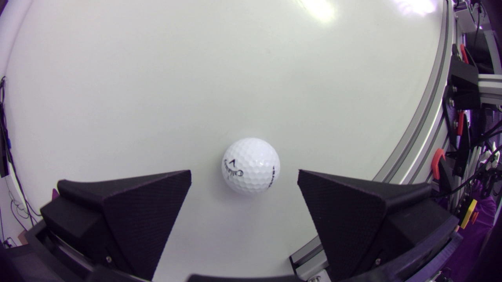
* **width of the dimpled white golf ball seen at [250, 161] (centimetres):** 4.0
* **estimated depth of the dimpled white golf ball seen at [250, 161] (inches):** 4.4
